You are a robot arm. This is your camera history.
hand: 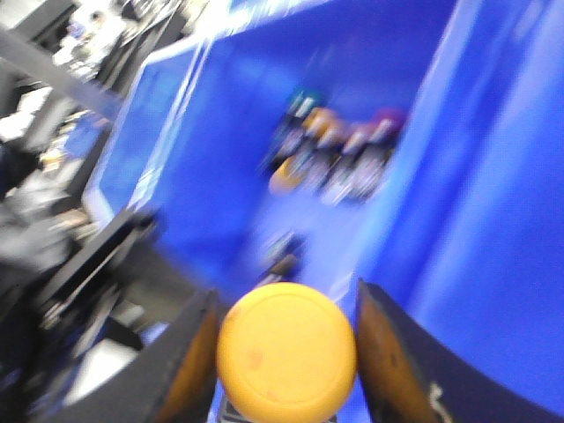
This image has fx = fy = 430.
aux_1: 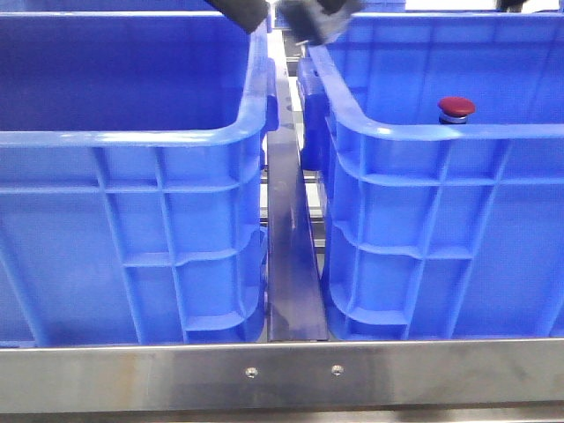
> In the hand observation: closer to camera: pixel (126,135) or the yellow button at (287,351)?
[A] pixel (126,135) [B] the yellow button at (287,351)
[B] the yellow button at (287,351)
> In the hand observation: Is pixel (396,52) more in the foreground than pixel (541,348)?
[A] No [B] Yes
[A] No
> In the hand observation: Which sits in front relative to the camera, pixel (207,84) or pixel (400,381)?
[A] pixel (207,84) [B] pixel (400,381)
[B] pixel (400,381)
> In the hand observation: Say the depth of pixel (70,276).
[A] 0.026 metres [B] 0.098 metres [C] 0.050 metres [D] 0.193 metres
[D] 0.193 metres
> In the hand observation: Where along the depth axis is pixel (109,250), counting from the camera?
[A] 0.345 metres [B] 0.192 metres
[B] 0.192 metres
